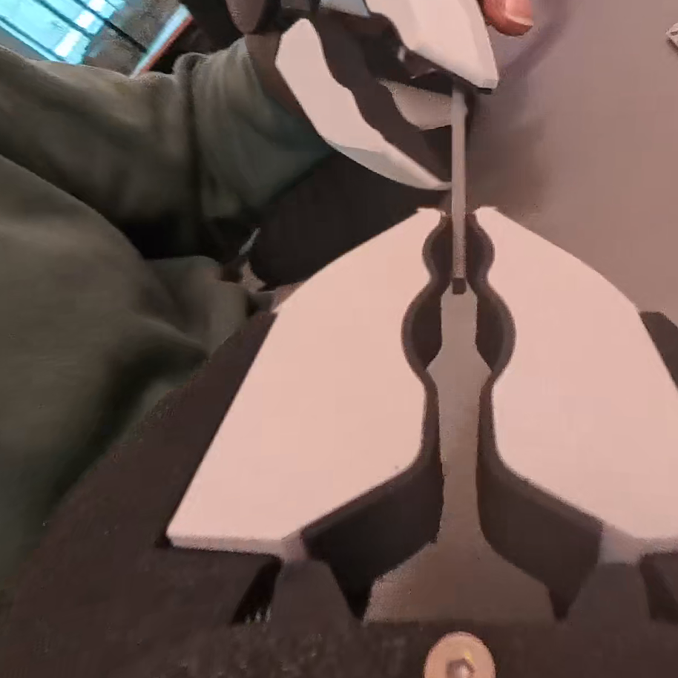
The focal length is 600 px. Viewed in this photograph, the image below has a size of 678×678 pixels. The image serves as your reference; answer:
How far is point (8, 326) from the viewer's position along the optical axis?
1.017ft

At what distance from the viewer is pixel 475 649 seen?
0.06m

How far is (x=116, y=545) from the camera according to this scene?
0.07 meters

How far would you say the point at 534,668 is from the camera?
0.05 meters

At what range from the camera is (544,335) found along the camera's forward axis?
0.09 m

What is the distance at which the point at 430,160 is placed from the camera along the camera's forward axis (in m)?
0.17

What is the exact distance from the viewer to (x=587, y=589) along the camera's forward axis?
0.06 m

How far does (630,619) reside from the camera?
5.6 centimetres
